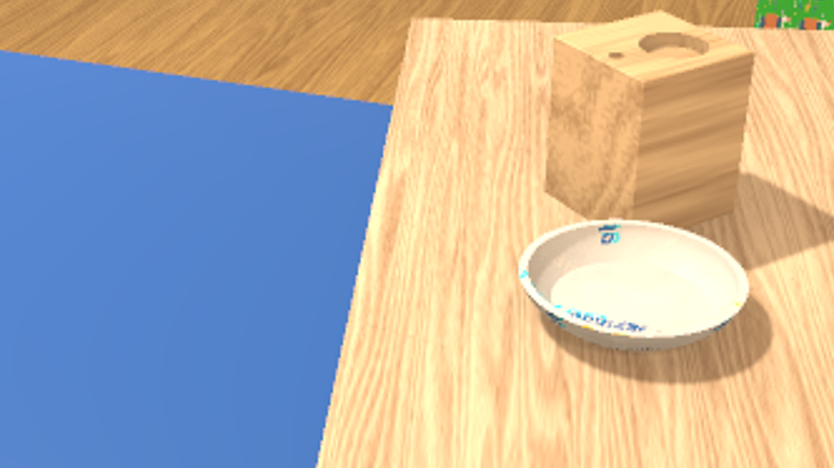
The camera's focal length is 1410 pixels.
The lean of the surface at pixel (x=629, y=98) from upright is 1 degree.
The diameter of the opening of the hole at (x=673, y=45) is 0.030 metres.
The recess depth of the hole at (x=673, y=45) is 0.007 metres.
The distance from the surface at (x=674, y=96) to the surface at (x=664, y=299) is 0.086 metres.
